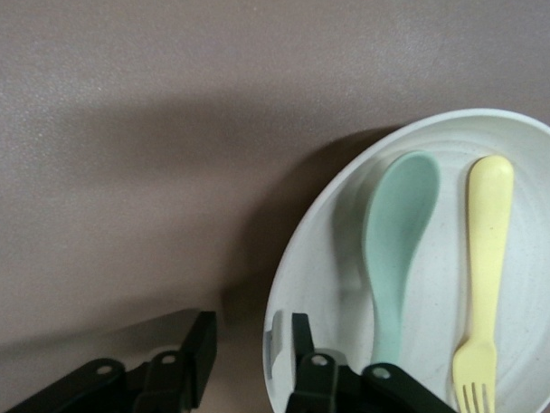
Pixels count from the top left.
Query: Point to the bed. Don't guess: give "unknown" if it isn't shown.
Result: unknown
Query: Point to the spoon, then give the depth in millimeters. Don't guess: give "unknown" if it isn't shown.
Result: (396, 236), 165 mm
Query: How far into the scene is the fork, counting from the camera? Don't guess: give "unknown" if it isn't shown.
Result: I'd say 188 mm.
